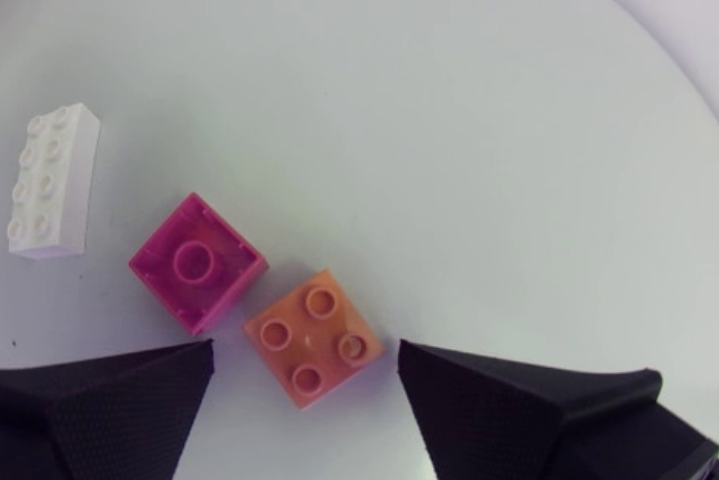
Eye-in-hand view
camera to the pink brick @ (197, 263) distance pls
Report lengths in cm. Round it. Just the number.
11
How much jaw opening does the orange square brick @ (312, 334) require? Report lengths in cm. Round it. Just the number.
3
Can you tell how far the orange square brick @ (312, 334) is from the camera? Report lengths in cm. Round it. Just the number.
10
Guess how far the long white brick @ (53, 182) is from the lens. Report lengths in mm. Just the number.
105
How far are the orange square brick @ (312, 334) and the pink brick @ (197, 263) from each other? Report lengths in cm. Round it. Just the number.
4
